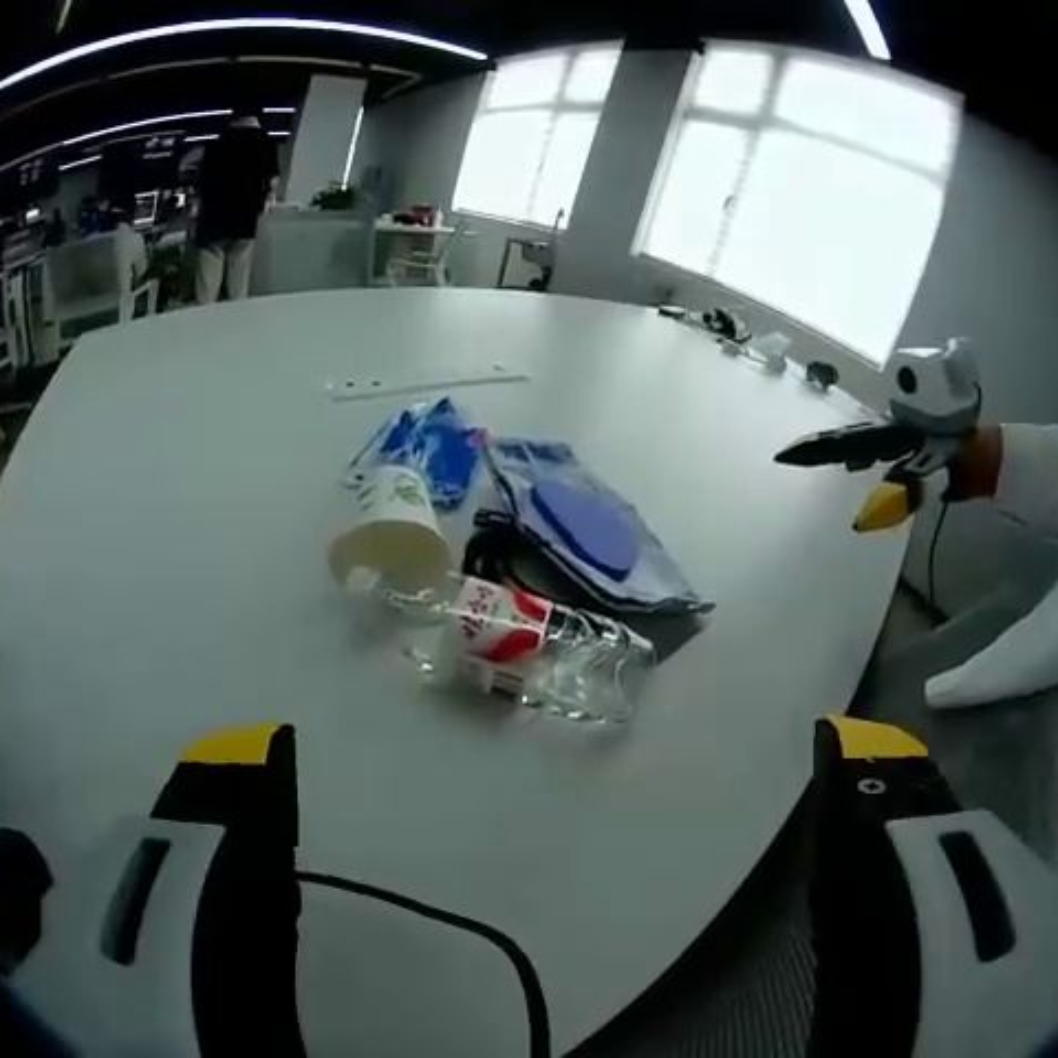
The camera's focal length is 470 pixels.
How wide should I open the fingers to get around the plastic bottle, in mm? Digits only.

57

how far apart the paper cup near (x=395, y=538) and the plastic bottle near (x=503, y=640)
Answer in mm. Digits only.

88

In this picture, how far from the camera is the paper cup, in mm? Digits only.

257

